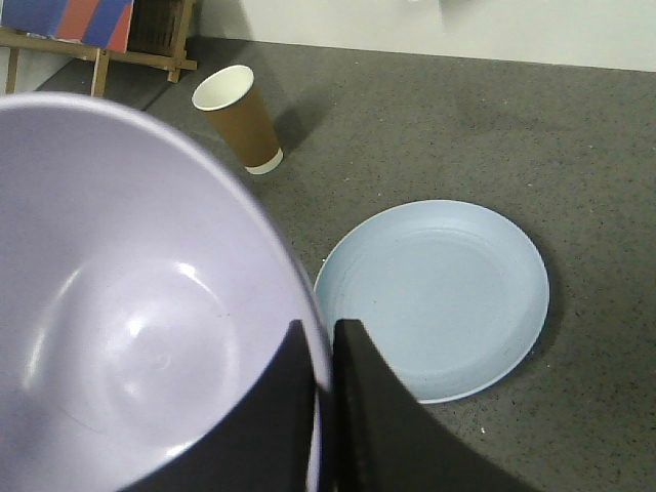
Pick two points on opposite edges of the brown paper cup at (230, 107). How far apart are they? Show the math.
Actual span ≈ 14.7 cm
Opposite edges: (216, 72), (256, 174)
Apparent span = √((256 − 216)² + (174 − 72)²) = 110 px
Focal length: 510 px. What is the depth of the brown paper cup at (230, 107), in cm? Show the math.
Distance = focal length × actual span / apparent span = 510 × 14.7 / 110 = 68.2 cm
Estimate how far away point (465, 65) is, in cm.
74.6
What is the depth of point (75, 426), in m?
0.157
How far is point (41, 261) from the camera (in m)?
0.158
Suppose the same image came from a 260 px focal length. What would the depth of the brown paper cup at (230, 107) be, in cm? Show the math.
Distance = focal length × actual span / apparent span = 260 × 14.7 / 110 = 34.7 cm
